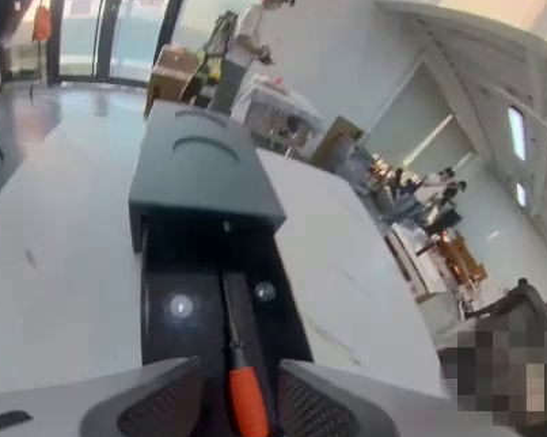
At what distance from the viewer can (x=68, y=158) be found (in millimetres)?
223

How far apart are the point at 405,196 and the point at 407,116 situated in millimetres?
1604

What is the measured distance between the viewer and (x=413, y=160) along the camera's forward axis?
4.77 m

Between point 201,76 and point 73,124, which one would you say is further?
point 201,76

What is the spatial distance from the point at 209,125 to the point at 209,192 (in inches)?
6.08

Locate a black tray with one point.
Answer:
[213, 270]

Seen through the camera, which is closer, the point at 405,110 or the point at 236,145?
the point at 236,145

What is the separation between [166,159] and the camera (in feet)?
0.65

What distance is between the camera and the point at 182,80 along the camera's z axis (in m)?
2.04

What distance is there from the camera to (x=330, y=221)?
1.360 feet

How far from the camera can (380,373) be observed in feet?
0.74

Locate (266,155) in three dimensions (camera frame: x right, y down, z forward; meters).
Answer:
(-0.014, -0.143, 0.466)

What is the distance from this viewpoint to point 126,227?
0.20m

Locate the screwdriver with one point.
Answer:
[247, 403]

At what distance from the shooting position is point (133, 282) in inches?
6.65

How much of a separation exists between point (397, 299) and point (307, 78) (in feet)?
10.88

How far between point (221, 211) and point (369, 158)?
3916 millimetres

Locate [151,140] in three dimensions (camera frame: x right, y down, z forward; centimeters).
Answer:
(-13.6, -9.5, 20.8)

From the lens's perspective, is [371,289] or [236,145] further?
[371,289]
